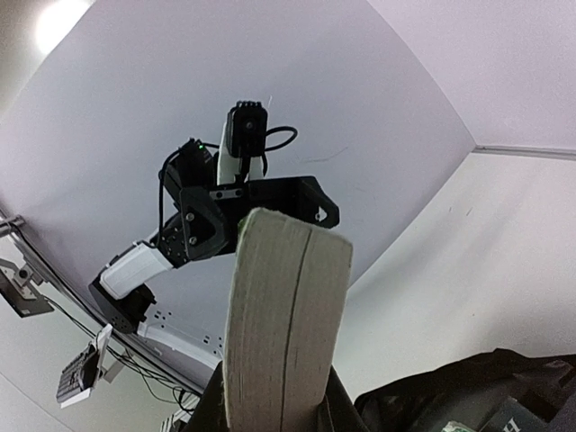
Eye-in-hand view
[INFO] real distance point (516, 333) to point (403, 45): 711 mm.
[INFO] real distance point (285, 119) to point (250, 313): 663 mm.
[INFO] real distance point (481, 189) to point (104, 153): 866 mm.
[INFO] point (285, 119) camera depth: 680 mm.
